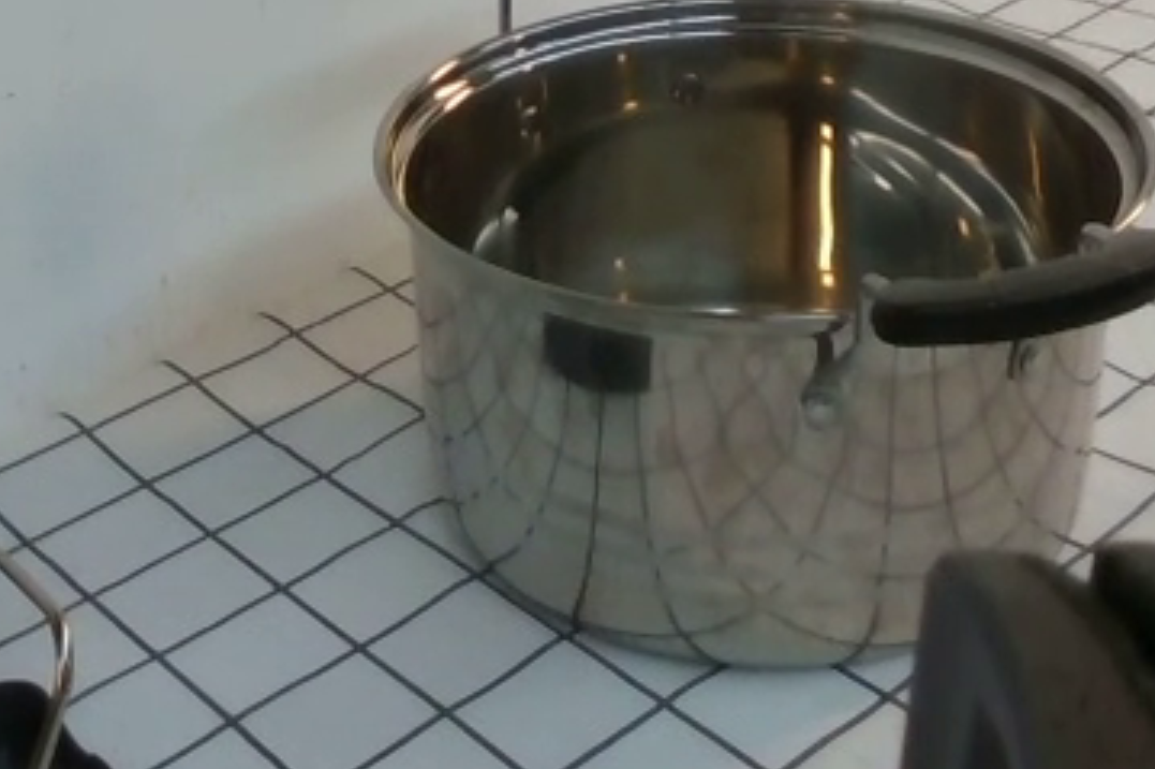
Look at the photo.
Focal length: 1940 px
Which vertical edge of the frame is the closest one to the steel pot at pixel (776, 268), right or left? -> right
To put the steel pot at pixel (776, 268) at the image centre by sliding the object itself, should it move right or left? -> left
